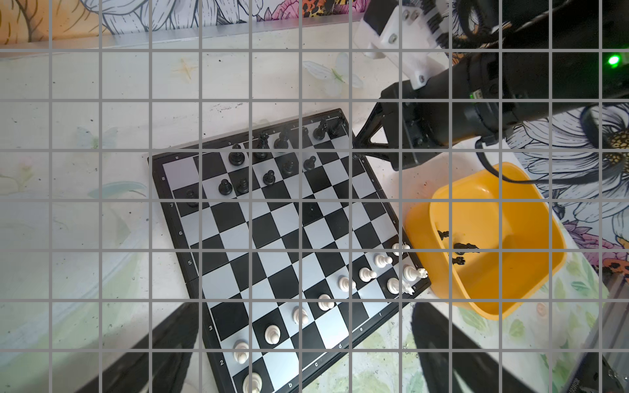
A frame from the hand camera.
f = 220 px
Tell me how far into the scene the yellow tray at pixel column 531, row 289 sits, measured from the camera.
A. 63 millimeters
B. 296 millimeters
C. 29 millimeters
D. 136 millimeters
B
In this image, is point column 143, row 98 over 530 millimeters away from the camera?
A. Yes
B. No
B
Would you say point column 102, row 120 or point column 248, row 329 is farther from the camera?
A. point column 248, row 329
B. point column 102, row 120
B
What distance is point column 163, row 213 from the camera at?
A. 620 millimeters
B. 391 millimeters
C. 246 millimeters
C
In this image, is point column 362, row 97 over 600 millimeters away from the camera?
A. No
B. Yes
A
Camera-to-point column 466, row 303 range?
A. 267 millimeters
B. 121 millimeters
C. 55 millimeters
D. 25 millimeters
A
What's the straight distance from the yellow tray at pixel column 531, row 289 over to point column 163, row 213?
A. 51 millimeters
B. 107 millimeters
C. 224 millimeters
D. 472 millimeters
D
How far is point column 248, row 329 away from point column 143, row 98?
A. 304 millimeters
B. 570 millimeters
A
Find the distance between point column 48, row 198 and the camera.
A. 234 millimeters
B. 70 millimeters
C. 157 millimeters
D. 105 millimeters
A
